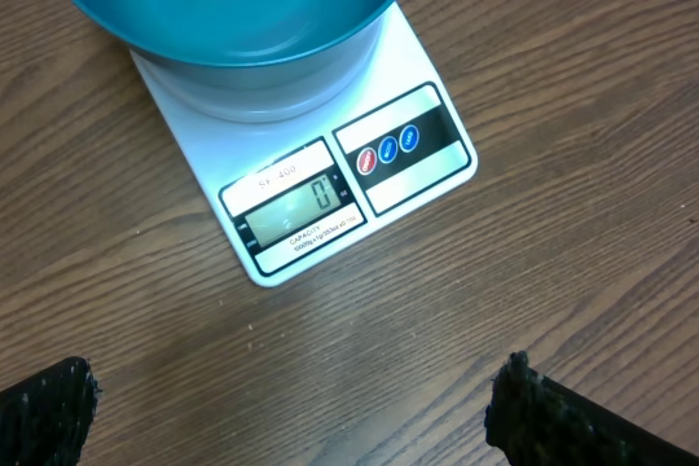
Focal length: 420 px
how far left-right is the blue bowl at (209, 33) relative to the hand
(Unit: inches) Probably 1.8 in left.
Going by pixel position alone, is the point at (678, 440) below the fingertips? Yes.
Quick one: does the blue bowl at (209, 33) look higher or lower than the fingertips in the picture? In the picture, the blue bowl at (209, 33) appears higher than the fingertips.
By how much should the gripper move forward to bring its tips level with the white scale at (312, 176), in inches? Roughly 6.1 in ahead of the tips.
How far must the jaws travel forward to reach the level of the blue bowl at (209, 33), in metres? Estimated 0.167 m.
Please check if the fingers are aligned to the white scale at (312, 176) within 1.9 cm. Yes.
